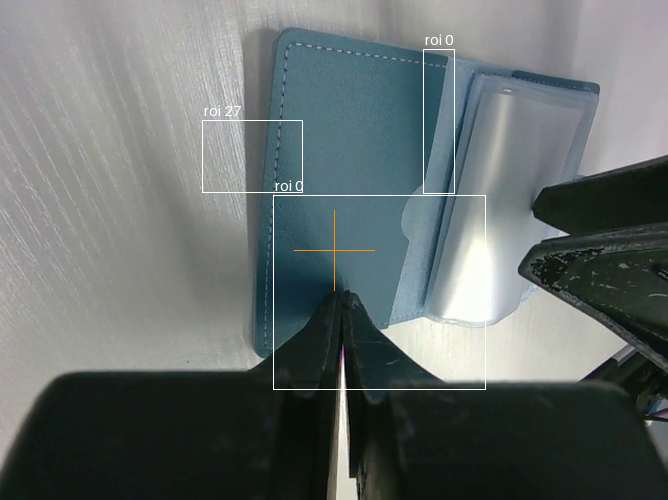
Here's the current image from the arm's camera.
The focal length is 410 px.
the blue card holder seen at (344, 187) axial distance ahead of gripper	1.9 cm
